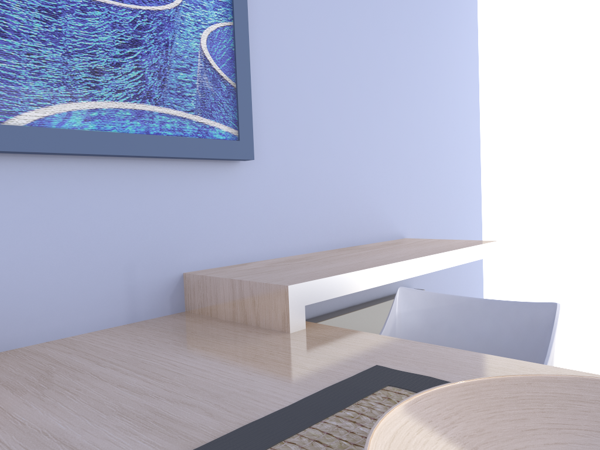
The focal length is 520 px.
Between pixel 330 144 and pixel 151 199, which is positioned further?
pixel 330 144

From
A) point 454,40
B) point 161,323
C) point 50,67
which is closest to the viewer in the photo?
point 50,67

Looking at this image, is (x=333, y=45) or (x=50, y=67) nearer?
(x=50, y=67)

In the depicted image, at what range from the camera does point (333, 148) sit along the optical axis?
2.16m

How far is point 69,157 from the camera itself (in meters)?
1.37

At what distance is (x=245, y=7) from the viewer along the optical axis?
1.71 m

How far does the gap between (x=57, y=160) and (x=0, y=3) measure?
14.9 inches

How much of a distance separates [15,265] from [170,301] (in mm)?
460

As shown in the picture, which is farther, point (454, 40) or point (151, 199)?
point (454, 40)

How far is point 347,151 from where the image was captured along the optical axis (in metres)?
2.23

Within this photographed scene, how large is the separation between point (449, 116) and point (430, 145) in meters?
0.27

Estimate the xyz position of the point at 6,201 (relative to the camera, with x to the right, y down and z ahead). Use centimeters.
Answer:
(-71, -6, 126)

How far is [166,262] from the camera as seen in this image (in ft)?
5.19

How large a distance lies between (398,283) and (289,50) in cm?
121

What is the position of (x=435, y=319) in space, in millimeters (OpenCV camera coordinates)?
(380, 264, 1457)

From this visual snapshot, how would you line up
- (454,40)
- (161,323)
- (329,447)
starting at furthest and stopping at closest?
(454,40)
(161,323)
(329,447)

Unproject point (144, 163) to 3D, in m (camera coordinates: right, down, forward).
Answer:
(-0.46, -0.18, 1.53)

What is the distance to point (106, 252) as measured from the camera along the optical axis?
4.73ft

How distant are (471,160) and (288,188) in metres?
1.57

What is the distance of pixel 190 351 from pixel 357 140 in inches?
53.7

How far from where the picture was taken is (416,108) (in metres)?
2.63

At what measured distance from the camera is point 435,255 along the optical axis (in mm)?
1853

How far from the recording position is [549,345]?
3.83 ft
